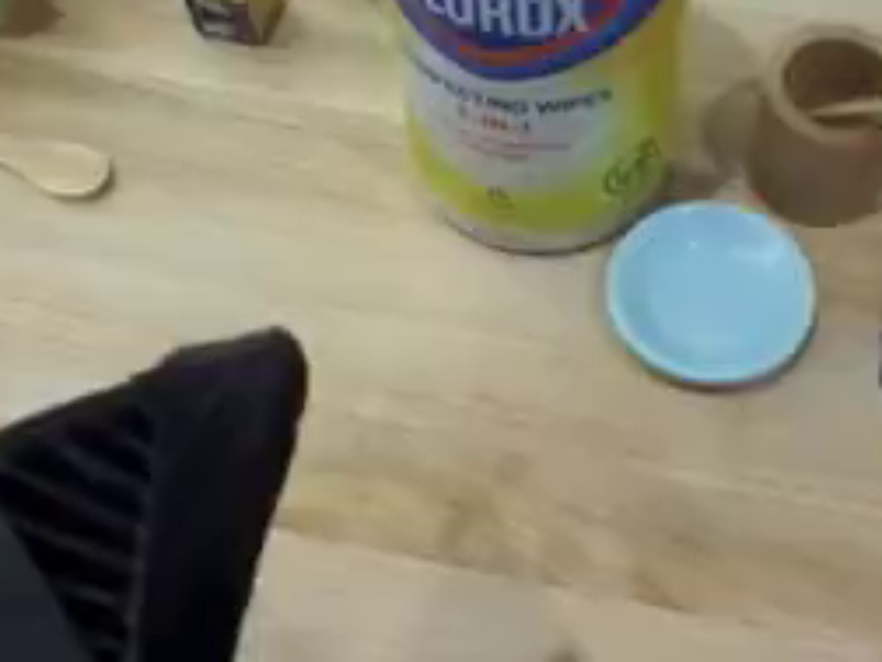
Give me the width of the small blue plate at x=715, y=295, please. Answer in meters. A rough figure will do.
Looks like 0.08 meters.

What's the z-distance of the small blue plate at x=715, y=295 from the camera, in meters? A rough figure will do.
Looks like 0.49 meters.

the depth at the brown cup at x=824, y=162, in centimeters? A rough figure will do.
Roughly 48 centimeters.

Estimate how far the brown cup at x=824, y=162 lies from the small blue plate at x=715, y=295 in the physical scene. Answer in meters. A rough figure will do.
Just about 0.06 meters.

